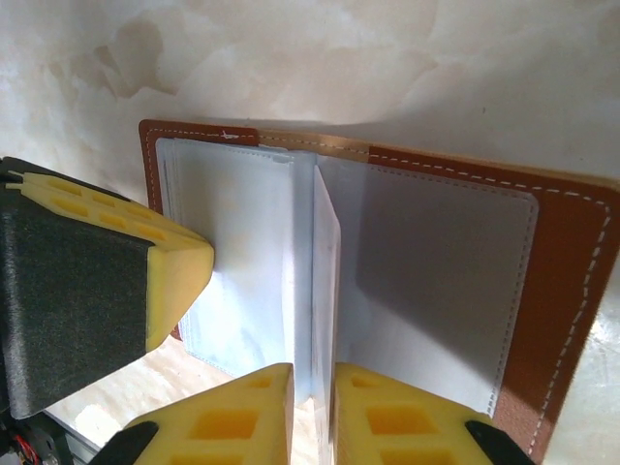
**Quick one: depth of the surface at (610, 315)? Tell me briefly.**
It's 9.6 cm away.

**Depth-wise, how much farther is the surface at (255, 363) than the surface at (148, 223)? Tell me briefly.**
I'd say 2.4 cm.

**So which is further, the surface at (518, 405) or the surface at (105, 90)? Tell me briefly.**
I'd go with the surface at (105, 90).

